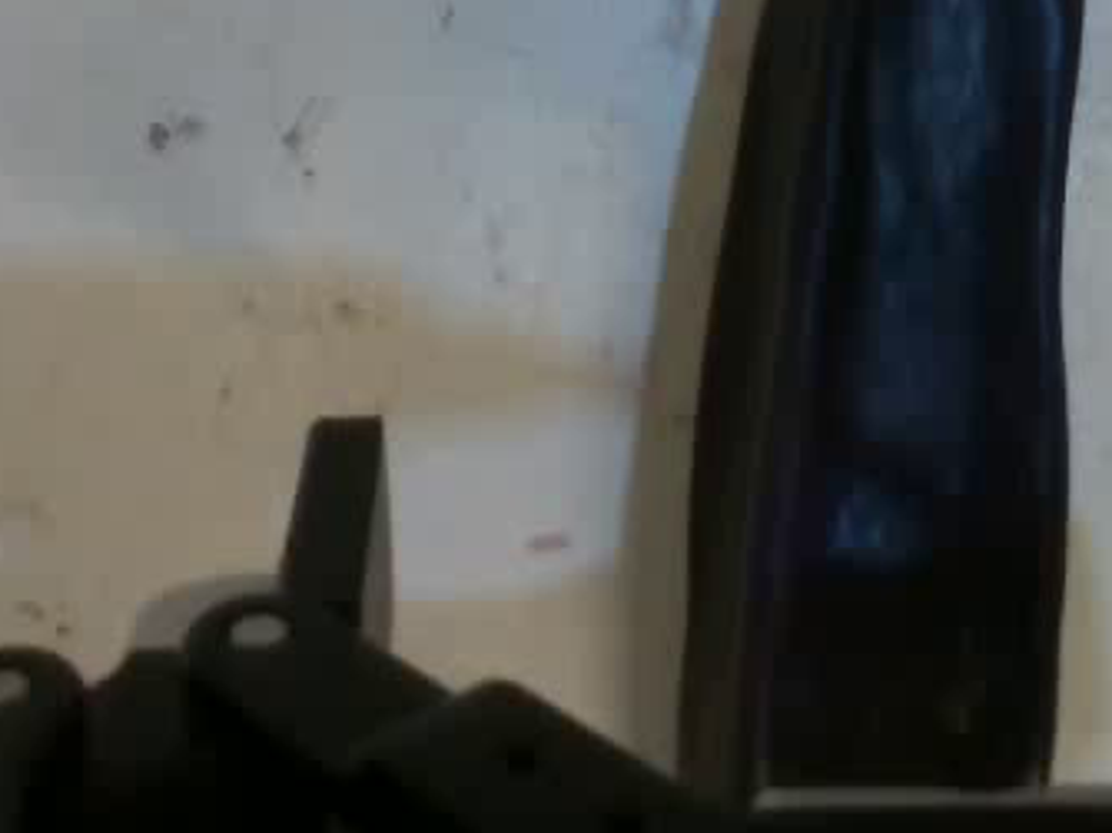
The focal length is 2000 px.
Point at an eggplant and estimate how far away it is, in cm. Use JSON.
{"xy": [877, 446], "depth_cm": 21.7}
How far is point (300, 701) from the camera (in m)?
0.121
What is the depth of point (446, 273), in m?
0.245
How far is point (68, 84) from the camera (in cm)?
24.3
